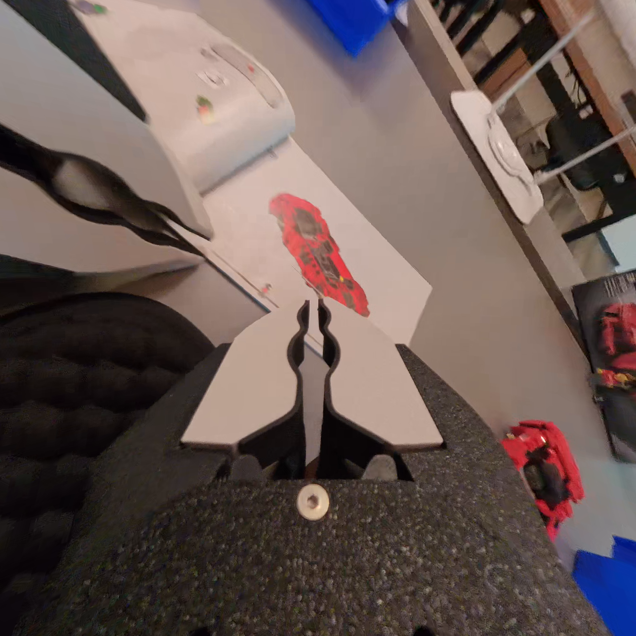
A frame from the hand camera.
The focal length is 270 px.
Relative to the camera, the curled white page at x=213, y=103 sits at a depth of 16.1 centimetres.
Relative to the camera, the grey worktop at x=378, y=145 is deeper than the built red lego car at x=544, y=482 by 5.2 centimetres.
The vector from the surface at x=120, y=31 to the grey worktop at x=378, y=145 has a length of 21.1 centimetres.
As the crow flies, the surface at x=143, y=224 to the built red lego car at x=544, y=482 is 33.9 centimetres.
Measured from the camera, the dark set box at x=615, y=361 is 37.3 centimetres away.
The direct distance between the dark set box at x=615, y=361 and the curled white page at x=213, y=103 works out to 55.8 centimetres.
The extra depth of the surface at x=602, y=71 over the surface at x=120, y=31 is 101.5 centimetres.
